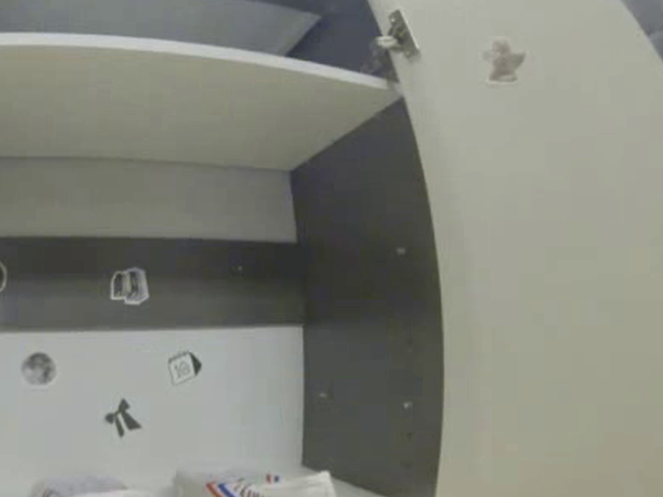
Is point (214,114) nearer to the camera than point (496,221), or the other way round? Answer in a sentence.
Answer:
Point (496,221) sits closer.
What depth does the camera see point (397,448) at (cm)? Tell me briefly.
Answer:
Estimated at 54.0 centimetres.
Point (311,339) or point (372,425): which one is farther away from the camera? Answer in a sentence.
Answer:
Point (311,339) is further away.
